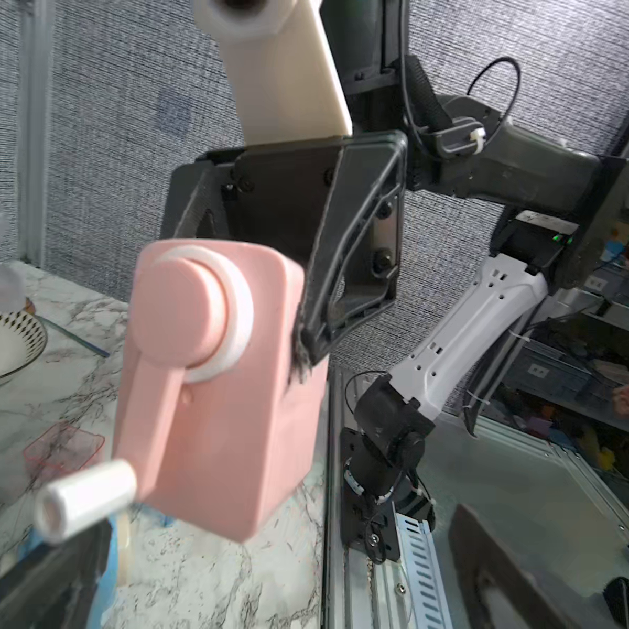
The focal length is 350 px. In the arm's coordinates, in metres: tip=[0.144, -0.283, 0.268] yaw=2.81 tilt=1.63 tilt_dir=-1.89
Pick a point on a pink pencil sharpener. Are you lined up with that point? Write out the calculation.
Pink pencil sharpener: pixel (220, 391)
Where the gripper would land if lowered straight down: (272, 519)
Error right in the picture ~ -0.022 m
Error up in the picture ~ 0.011 m
Picture right, in the arm's axes = (cos(yaw), sin(yaw)) = (cos(2.81), sin(2.81)) = (-0.946, 0.326)
Picture up, in the arm's axes = (-sin(yaw), cos(yaw)) = (-0.326, -0.946)
Move = error right * picture right + error up * picture up = -0.022 * (-0.946, 0.326) + 0.011 * (-0.326, -0.946) = (0.017, -0.018) m
Goal = tip + move = (0.144, -0.283) + (0.017, -0.018) = (0.161, -0.301) m
Length of the move = sqrt(0.017**2 + (-0.018)**2) = 0.025 m
Lined up (within 0.02 m)? 0.025 >= 0.02, so no
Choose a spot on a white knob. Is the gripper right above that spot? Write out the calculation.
White knob: pixel (84, 501)
Where the gripper would land if lowered straight down: (272, 519)
Error right in the picture ~ -0.044 m
Error up in the picture ~ -0.014 m (as if seen from straight overhead; perspective puts the point's pixel above the landing spot)
Picture right, in the arm's axes = (cos(yaw), sin(yaw)) = (cos(2.81), sin(2.81)) = (-0.946, 0.326)
Picture up, in the arm's axes = (-sin(yaw), cos(yaw)) = (-0.326, -0.946)
Move = error right * picture right + error up * picture up = -0.044 * (-0.946, 0.326) + (-0.014) * (-0.326, -0.946) = (0.046, -0.001) m
Goal = tip + move = (0.144, -0.283) + (0.046, -0.001) = (0.190, -0.284) m
Length of the move = sqrt(0.046**2 + (-0.001)**2) = 0.046 m
Lined up (within 0.02 m)? 0.046 >= 0.02, so no
